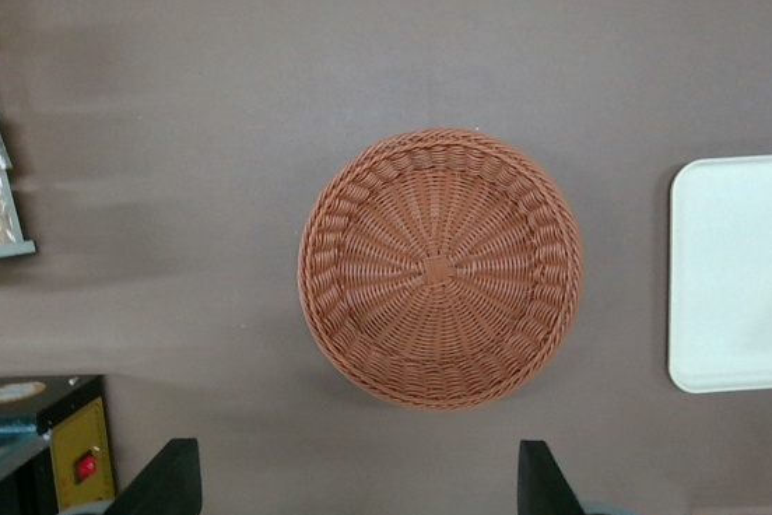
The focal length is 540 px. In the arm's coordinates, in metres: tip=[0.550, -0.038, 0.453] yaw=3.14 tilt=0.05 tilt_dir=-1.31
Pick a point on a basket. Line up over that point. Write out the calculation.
Basket: pixel (438, 269)
Going straight down, the gripper lands at: (395, 274)
Offset right in the picture ≈ 0.047 m
Offset up in the picture ≈ 0.004 m
Picture right, in the arm's axes = (cos(yaw), sin(yaw)) = (cos(3.14), sin(3.14)) = (-1.000, 0.002)
Picture up, in the arm's axes = (-sin(yaw), cos(yaw)) = (-0.002, -1.000)
Move = offset right × picture right + offset up × picture up = 0.047 × (-1.000, 0.002) + 0.004 × (-0.002, -1.000) = (-0.047, -0.004) m
New position = tip + move = (0.550, -0.038) + (-0.047, -0.004) = (0.503, -0.042) m
Distance to move = √((-0.047)² + (-0.004)²) = 0.047 m
Lined up before moving (within 0.02 m)? 0.047 ≥ 0.02, so no
